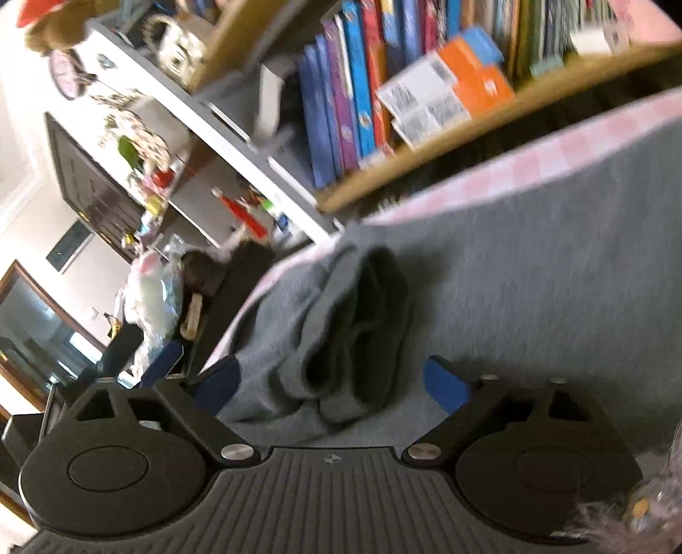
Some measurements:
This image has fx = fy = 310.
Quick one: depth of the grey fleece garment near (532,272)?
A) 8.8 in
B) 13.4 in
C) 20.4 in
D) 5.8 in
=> D
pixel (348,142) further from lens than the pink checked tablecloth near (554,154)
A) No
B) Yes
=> B
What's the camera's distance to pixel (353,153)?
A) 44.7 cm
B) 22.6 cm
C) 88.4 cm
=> A
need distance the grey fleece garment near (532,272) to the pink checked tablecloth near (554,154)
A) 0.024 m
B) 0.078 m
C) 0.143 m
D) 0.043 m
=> C
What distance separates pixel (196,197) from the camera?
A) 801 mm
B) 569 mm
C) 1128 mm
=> A
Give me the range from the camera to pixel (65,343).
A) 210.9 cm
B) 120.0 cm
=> A
